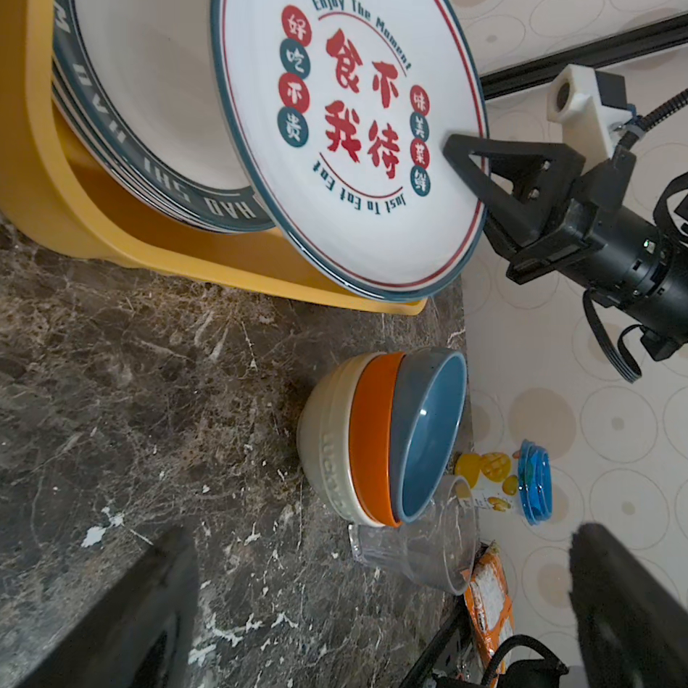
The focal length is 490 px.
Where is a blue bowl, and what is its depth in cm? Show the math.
Pixel: (429, 386)
Edge pixels: (409, 521), (437, 347)
Apparent size = sqrt((437 - 409)^2 + (521 - 347)^2) = 176 px
True size: about 11.6 cm
Depth = focal length * true size / apparent size = 490 * 11.6 / 176 = 32.3 cm
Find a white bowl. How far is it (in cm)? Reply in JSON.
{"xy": [323, 430], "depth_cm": 32.7}
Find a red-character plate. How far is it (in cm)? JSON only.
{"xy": [338, 41], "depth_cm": 25.5}
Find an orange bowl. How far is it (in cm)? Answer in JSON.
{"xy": [371, 409], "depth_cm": 31.7}
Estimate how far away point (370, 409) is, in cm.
31.7
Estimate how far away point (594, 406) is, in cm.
75.1
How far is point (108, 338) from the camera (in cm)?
24.4
